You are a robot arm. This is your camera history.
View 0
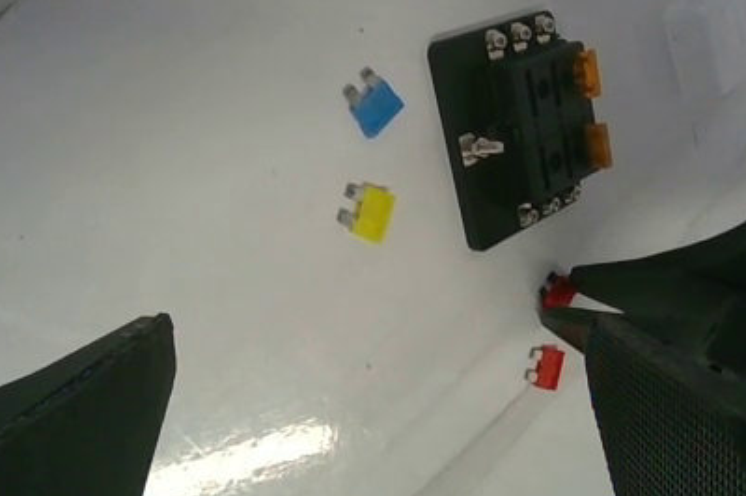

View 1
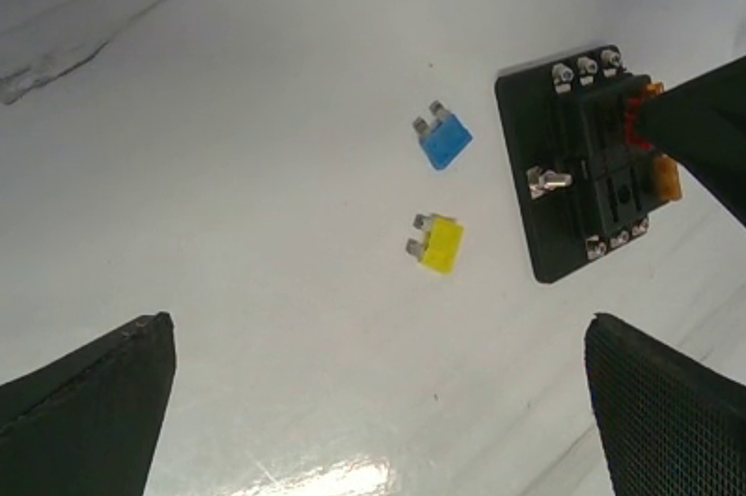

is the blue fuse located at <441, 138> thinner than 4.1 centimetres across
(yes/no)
Yes.

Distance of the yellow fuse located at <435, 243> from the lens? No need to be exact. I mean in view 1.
Somewhere near 27 centimetres.

